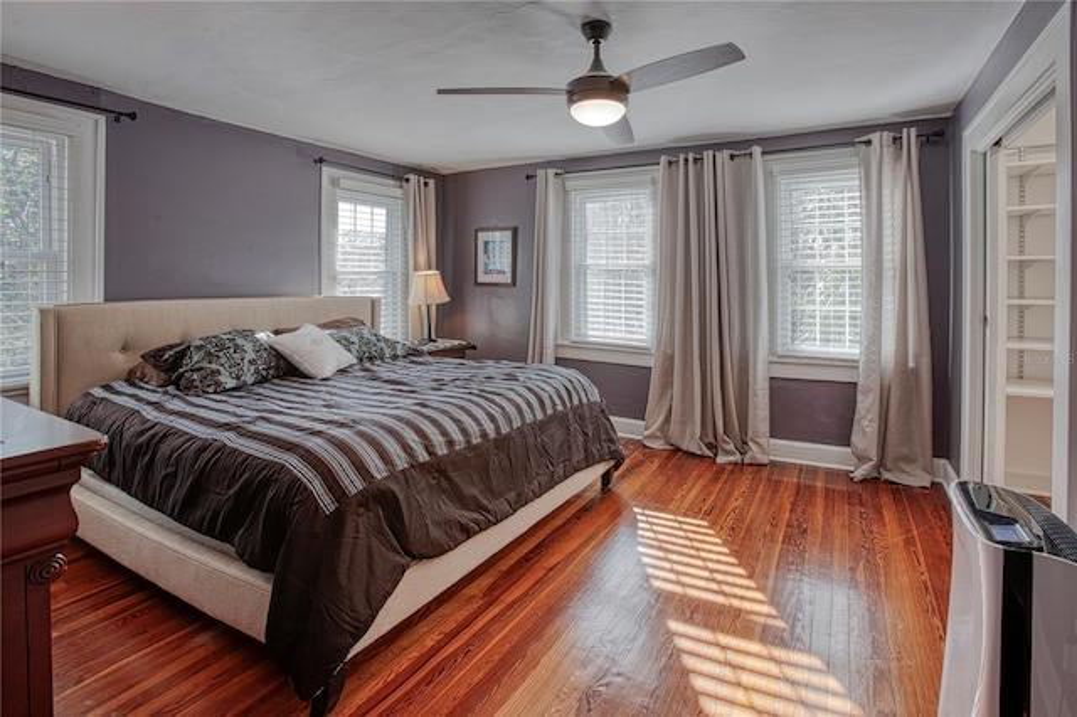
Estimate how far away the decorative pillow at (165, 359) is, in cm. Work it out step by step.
Edge pixels: (142, 360), (189, 347)
Actual size ≈ 26.7 cm
Size in the image = √((189 - 142)² + (360 - 347)²) = 49 px
Focal length ≈ 600 px
Depth = focal length × actual size / size in the image = 600 × 26.7 / 49 = 326.9 cm
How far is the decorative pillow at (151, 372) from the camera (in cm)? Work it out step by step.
Edge pixels: (128, 369), (171, 380)
Actual size ≈ 23.7 cm
Size in the image = √((171 - 128)² + (380 - 369)²) = 44 px
Depth = focal length × actual size / size in the image = 600 × 23.7 / 44 = 323.2 cm
